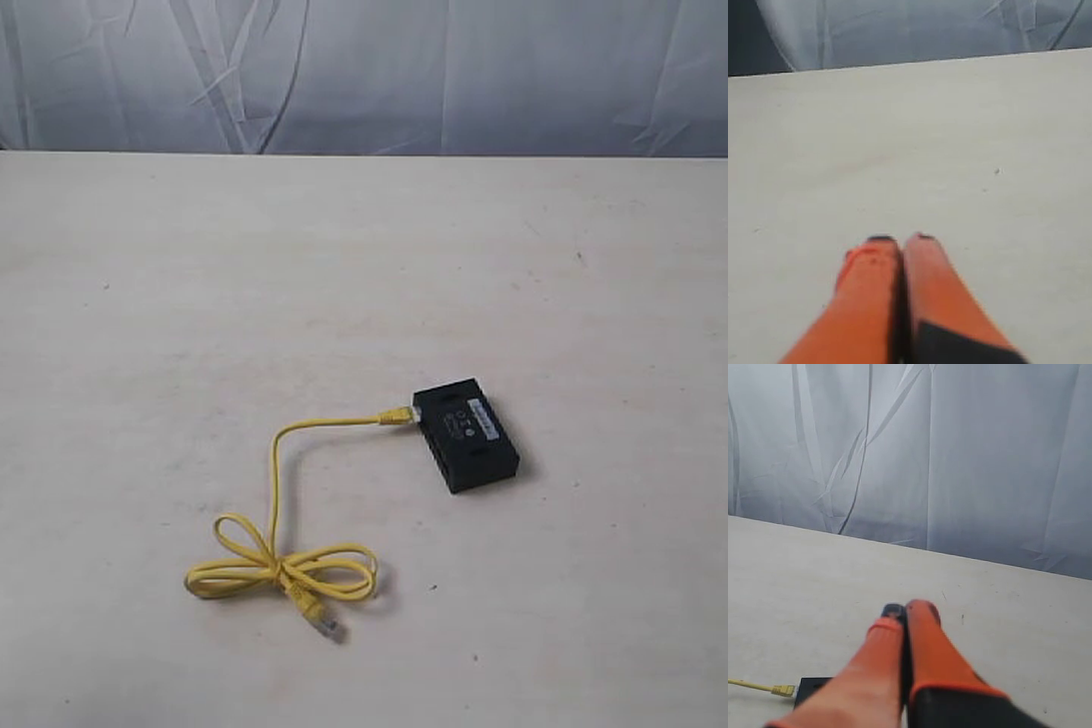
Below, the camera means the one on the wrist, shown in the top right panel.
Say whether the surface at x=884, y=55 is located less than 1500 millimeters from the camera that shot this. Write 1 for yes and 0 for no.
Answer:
1
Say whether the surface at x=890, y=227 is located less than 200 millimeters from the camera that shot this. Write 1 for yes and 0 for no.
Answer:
0
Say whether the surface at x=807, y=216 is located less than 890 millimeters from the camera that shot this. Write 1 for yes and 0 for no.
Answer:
1
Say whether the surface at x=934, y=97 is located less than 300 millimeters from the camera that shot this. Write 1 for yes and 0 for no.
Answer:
0
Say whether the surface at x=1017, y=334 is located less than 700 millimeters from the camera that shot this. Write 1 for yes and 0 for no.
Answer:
1
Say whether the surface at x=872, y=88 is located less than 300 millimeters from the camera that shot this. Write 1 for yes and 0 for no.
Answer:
0
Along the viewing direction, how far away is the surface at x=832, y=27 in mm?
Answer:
766
